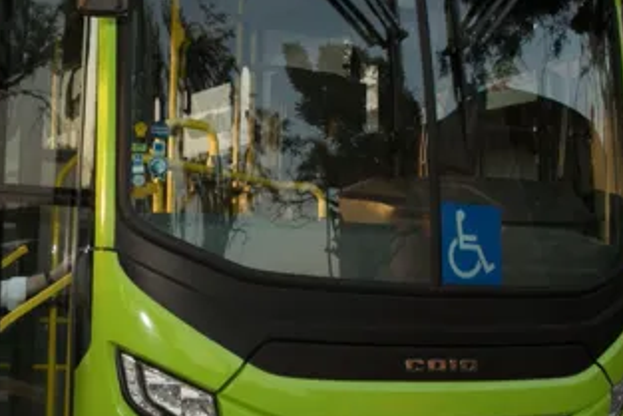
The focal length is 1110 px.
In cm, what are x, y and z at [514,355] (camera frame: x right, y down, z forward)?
(78, 58, 454)

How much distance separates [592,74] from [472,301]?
141 centimetres

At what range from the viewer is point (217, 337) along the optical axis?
12.8 feet

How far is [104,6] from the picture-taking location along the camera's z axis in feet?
12.5

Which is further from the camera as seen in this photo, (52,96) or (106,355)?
(52,96)

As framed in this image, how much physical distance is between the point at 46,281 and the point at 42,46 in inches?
40.8

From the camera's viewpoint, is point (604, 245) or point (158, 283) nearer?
point (158, 283)

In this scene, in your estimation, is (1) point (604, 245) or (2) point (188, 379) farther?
(1) point (604, 245)

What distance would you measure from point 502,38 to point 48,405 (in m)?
2.41

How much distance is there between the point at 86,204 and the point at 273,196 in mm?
702

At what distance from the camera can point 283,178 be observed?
13.8 feet

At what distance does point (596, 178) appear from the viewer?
5.15 meters

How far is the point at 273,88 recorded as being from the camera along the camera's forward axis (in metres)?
4.32

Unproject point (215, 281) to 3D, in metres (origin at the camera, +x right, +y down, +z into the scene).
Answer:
(-0.34, 0.26, 3.94)

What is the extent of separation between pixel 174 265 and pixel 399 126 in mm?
1117

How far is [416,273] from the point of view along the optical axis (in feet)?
14.4

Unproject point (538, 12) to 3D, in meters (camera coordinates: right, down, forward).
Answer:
(0.98, -0.86, 5.06)

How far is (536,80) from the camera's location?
16.3ft

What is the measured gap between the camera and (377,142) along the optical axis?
4.42 metres

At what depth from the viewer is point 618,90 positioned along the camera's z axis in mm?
5385

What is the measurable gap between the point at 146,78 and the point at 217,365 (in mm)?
1087
